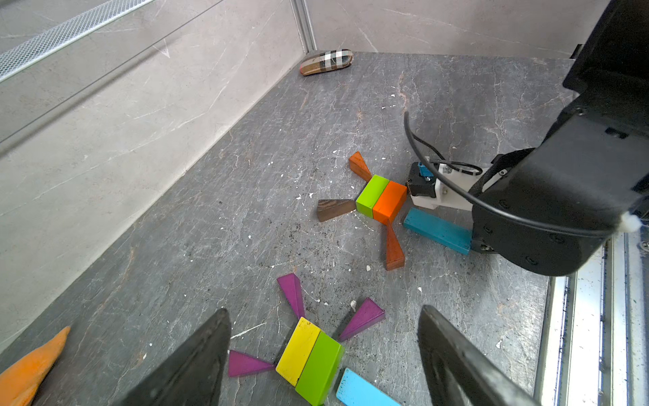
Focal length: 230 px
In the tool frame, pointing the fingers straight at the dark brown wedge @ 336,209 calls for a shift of 2.0 cm to the right and 10.5 cm down.
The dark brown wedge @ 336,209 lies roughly 28.4 cm from the fingertips.
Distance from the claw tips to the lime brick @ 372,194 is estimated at 28.6 cm.
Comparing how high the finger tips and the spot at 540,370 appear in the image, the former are higher.
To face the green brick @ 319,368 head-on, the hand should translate 0.5 cm to the left and 18.8 cm down.
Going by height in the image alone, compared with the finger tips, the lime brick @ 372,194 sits higher.
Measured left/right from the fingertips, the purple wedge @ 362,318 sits 4.5 cm to the right.
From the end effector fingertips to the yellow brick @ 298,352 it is 21.3 cm.
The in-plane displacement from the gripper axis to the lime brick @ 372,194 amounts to 7.8 cm to the right and 7.8 cm down.
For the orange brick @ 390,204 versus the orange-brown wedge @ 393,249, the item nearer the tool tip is the orange-brown wedge.
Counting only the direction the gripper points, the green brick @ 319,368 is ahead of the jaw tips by 8.0 cm.
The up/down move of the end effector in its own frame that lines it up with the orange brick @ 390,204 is 8.2 cm down.
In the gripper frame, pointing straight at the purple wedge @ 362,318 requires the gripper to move down.
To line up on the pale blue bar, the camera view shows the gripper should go down.
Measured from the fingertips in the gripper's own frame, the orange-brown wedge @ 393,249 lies 9.3 cm to the right, 11.4 cm down and 17.9 cm forward.
